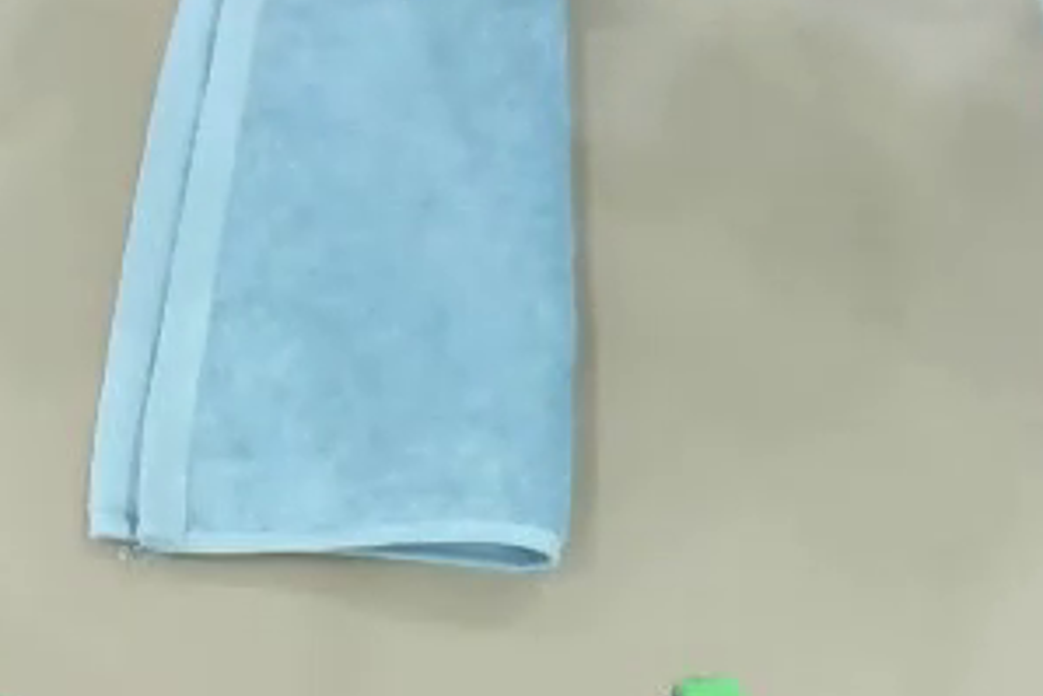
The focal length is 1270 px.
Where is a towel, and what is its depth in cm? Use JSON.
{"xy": [341, 313], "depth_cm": 49.9}
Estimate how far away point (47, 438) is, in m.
0.475
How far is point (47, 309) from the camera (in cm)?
50.0
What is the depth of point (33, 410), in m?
0.480
